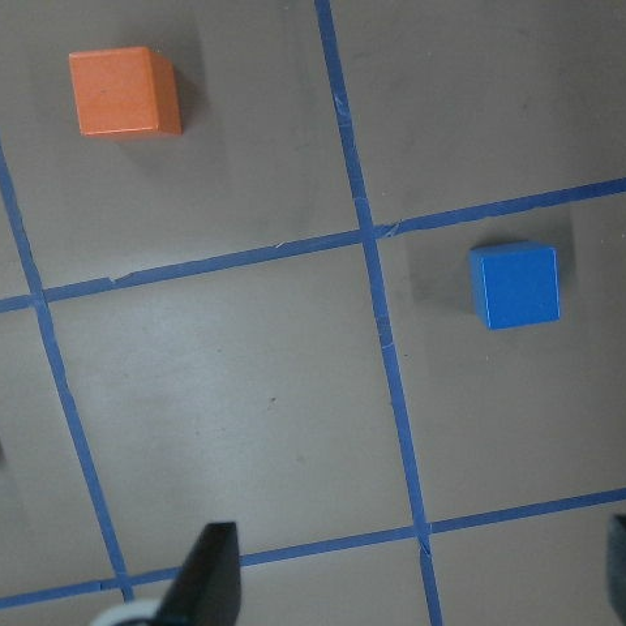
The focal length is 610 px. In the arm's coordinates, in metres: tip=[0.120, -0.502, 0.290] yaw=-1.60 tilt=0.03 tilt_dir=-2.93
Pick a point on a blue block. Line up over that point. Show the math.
Blue block: pixel (511, 274)
Spot straight below the gripper: (388, 337)
Offset right in the image ≈ 0.078 m
Offset up in the image ≈ 0.048 m
Image right, in the arm's axes = (cos(yaw), sin(yaw)) = (cos(-1.60), sin(-1.60)) = (-0.029, -1.000)
Image up, in the arm's axes = (-sin(yaw), cos(yaw)) = (1.000, -0.029)
Move = offset right · image right + offset up · image up = 0.078 · (-0.029, -1.000) + 0.048 · (1.000, -0.029) = (0.046, -0.079) m
New position = tip + move = (0.120, -0.502) + (0.046, -0.079) = (0.166, -0.581) m
Distance to move = √(0.046² + (-0.079)²) = 0.091 m
Already lined up (within 0.02 m)? 0.091 ≥ 0.02, so no
